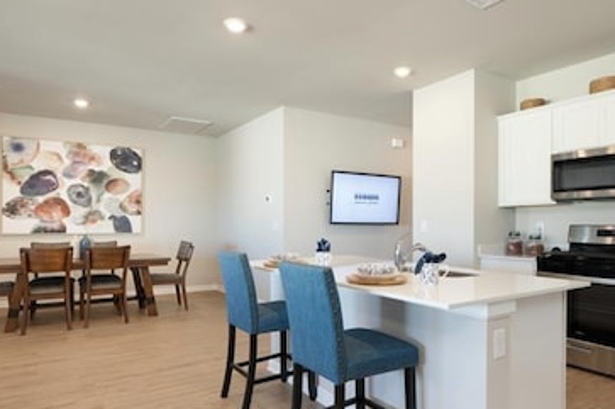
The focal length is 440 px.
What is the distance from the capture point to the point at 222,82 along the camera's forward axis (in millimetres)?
4701

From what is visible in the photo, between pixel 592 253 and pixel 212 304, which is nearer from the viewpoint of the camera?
pixel 592 253

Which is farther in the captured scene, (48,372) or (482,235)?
(482,235)

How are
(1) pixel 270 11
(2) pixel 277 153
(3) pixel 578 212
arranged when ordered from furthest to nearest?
(2) pixel 277 153, (3) pixel 578 212, (1) pixel 270 11

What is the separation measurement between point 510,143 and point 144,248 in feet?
17.5

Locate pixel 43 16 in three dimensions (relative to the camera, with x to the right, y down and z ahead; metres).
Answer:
(-1.84, -1.31, 3.27)

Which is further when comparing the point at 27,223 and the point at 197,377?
the point at 27,223

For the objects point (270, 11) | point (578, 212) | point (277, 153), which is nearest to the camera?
point (270, 11)

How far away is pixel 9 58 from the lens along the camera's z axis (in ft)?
13.5

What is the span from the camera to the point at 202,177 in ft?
24.5

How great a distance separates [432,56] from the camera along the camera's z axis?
3844 millimetres

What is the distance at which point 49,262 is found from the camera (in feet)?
15.8

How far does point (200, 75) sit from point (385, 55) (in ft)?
6.04

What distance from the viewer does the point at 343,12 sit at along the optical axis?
3105 mm

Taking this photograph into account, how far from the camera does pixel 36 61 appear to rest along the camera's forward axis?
13.8 ft

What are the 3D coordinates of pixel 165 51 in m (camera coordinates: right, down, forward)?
(-1.19, -1.28, 3.89)

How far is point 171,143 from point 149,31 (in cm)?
387

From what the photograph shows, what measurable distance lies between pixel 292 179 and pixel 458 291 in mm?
3818

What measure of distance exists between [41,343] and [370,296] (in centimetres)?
349

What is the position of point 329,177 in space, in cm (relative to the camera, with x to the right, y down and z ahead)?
(31, -34, 584)

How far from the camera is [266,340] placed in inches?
169

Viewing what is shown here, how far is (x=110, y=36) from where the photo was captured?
11.8ft

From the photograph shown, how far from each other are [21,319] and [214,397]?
10.4 feet
